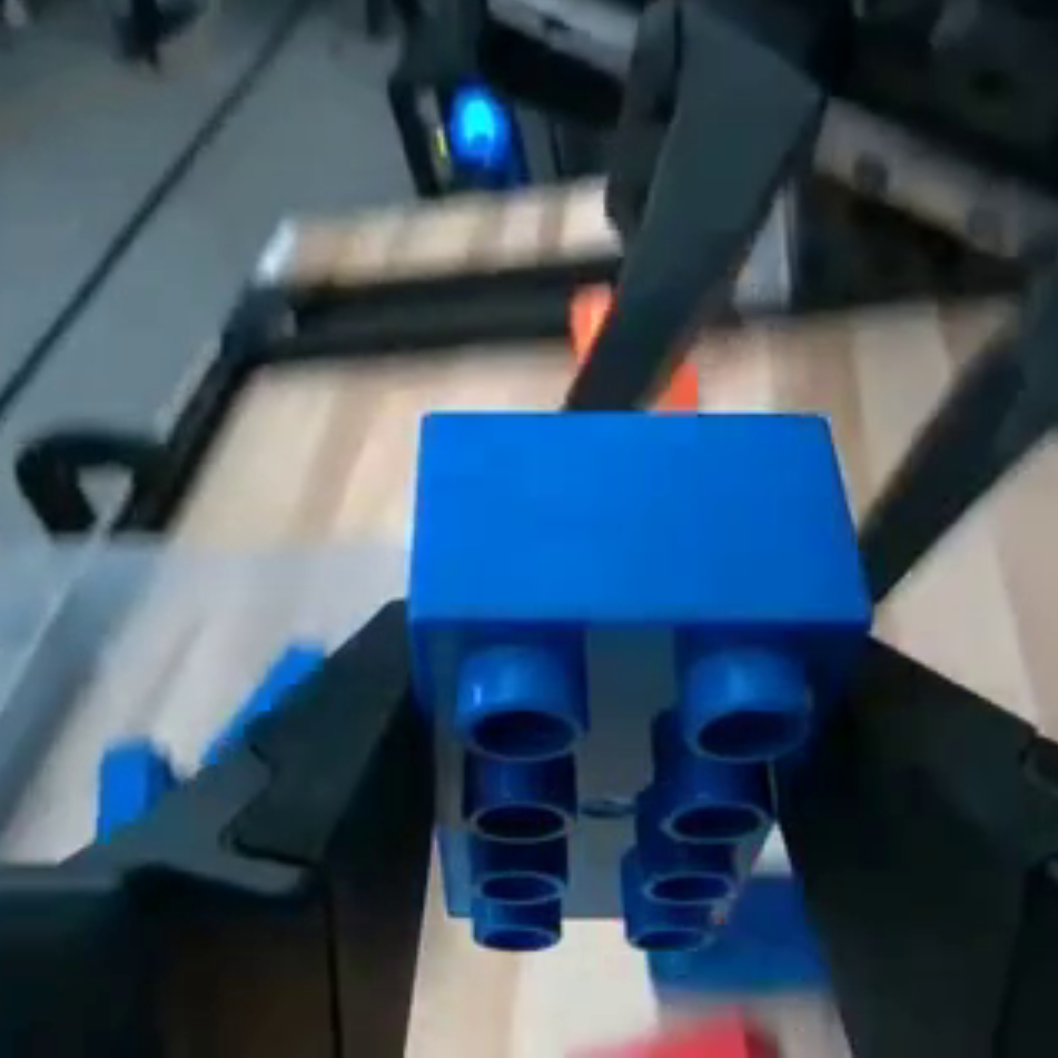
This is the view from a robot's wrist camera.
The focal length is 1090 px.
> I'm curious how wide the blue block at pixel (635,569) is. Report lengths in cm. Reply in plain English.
Edge to edge, the blue block at pixel (635,569) spans 3.2 centimetres.
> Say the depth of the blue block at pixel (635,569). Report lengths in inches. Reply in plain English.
Looking through the camera, the blue block at pixel (635,569) is about 3.0 inches away.
